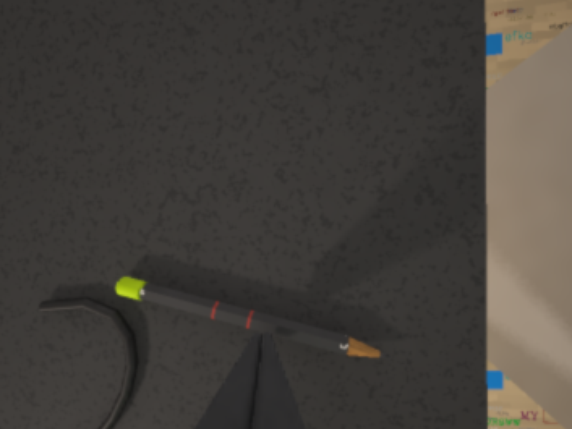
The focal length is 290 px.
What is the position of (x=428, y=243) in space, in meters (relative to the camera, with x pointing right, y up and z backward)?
(0.060, -0.013, -0.124)

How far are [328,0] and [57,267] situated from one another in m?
0.179

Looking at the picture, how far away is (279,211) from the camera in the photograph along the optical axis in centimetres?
13.2

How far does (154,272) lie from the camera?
14.0 centimetres

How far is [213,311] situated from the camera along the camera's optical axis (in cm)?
12.8

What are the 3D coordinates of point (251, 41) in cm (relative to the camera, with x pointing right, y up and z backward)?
(-1.5, 7.5, -13.4)

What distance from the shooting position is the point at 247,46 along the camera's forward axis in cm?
13.4

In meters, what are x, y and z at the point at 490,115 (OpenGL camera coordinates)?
(0.433, 0.206, -0.640)

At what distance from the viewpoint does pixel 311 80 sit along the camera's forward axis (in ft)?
0.428

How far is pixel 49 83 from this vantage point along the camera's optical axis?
0.481ft

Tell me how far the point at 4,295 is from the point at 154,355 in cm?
8.9

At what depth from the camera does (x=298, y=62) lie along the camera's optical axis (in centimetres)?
13.1

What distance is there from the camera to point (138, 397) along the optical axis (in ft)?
0.464

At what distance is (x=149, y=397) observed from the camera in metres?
0.141
